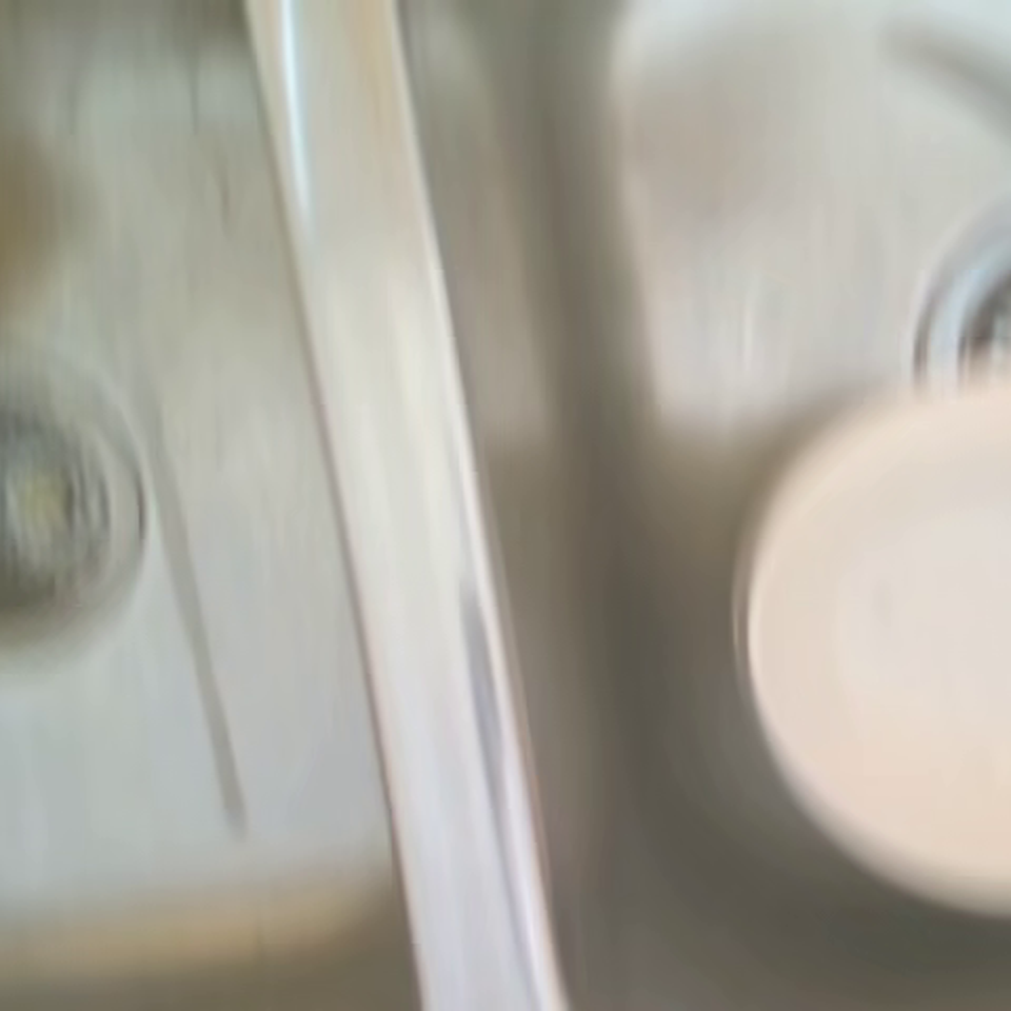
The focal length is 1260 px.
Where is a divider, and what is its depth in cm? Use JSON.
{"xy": [399, 527], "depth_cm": 24.4}
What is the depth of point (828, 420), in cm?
46.7
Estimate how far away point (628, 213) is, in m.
0.453
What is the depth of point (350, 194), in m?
0.235
